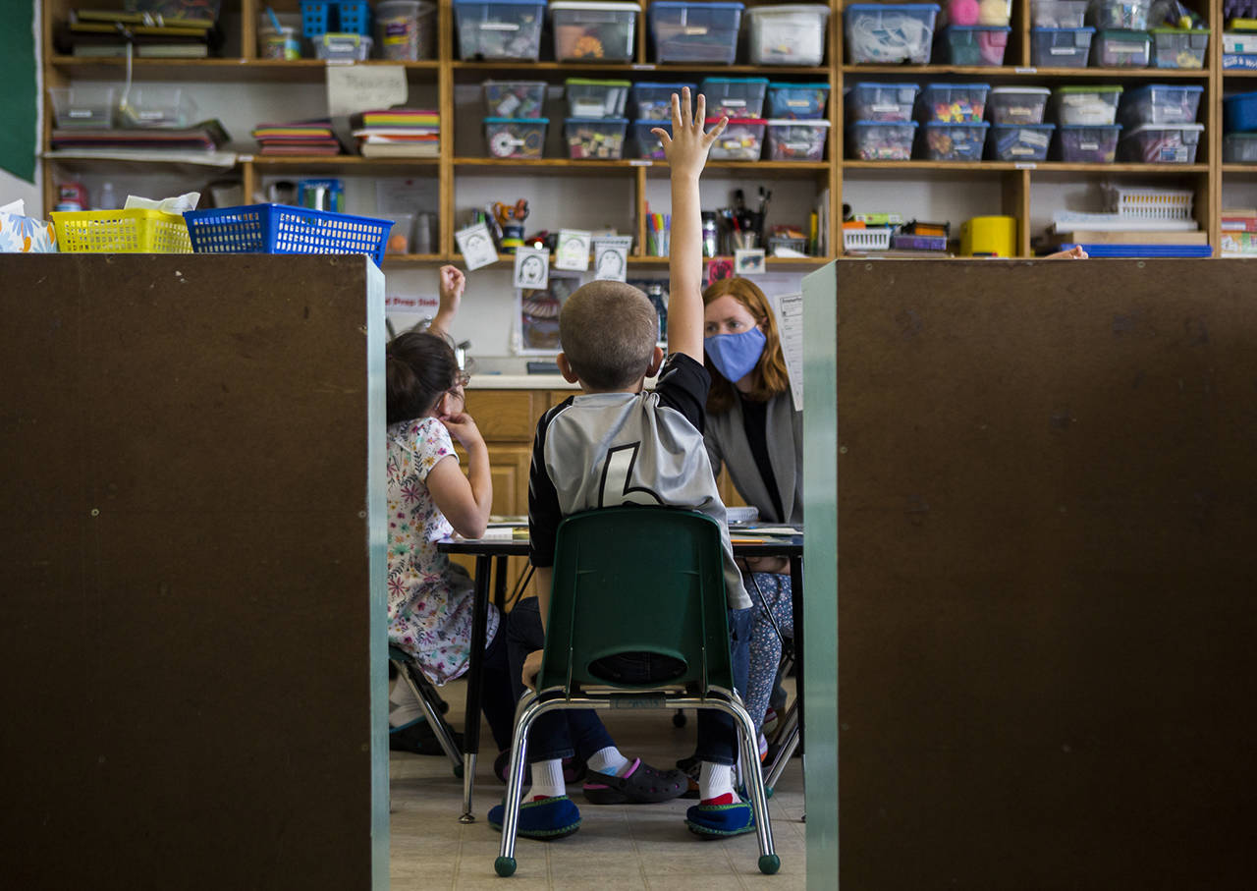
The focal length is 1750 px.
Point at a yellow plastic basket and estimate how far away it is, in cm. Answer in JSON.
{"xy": [121, 232], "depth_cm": 279.7}
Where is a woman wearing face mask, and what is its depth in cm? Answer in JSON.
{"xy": [755, 453], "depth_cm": 387.0}
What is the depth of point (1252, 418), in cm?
253.5
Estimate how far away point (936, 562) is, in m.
2.526
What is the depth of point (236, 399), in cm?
250.3
